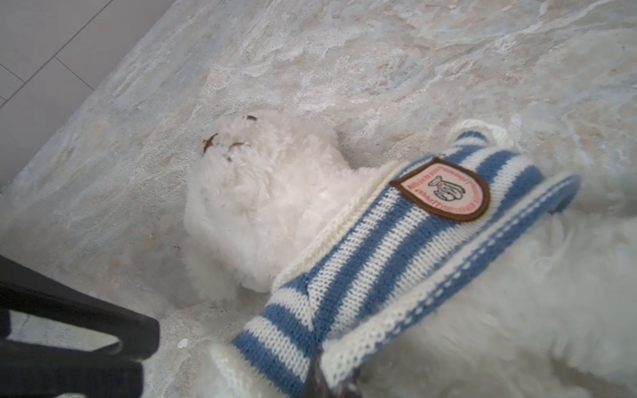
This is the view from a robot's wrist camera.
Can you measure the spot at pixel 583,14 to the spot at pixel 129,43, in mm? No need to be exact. Approximately 696 mm.
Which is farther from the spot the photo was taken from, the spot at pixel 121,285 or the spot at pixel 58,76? The spot at pixel 58,76.
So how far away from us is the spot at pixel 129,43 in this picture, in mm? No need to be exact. Approximately 552 mm.
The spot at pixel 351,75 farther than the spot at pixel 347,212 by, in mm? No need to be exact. Approximately 177 mm.
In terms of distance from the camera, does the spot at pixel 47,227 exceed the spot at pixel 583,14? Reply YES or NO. YES.
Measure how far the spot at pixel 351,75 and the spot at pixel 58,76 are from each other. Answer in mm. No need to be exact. Approximately 515 mm.
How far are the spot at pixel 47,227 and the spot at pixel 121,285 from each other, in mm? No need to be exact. Approximately 165 mm.
